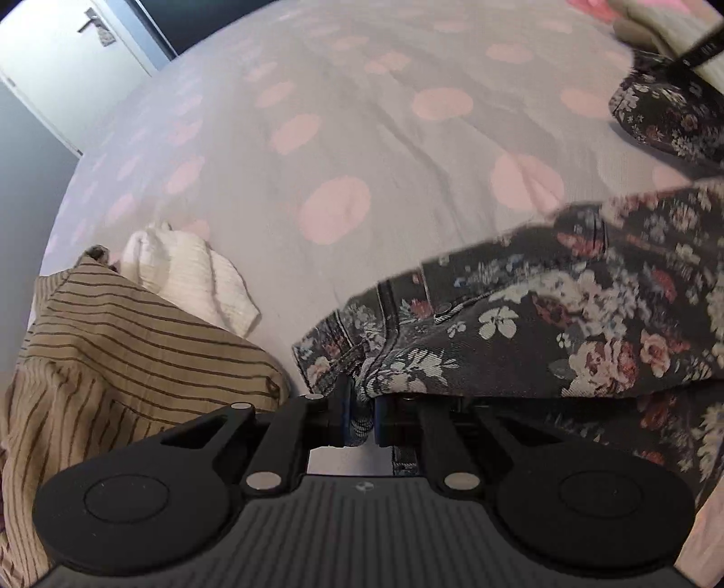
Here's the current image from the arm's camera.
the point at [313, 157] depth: 13 inches.
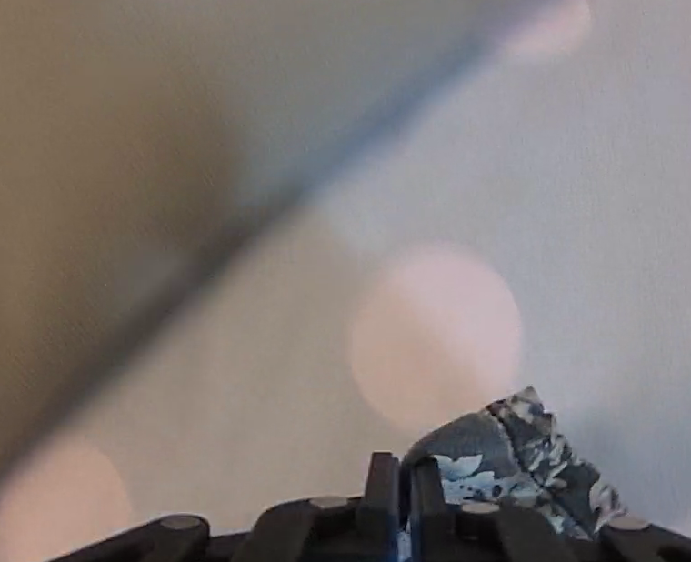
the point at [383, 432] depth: 10 inches.
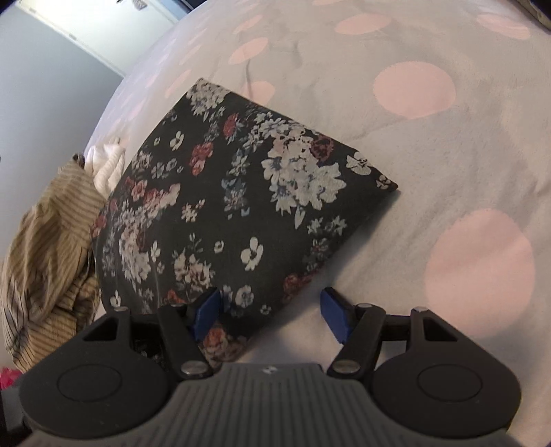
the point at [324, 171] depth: 5 inches.
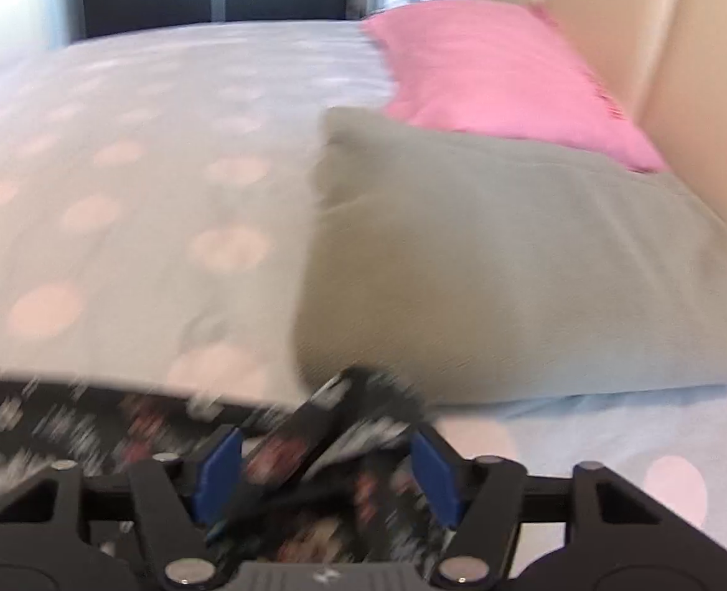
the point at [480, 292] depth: 12 inches.
